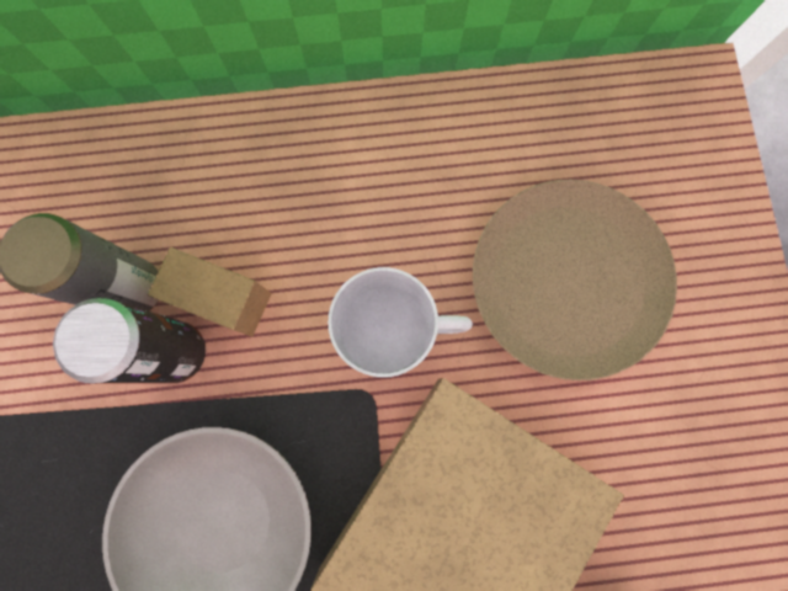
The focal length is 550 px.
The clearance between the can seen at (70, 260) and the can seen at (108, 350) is 0.016m.
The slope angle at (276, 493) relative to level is 31 deg.
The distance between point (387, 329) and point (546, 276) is 0.146m.
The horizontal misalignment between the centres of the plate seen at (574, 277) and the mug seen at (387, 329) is 0.167m.
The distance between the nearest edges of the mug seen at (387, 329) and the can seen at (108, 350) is 0.112m.
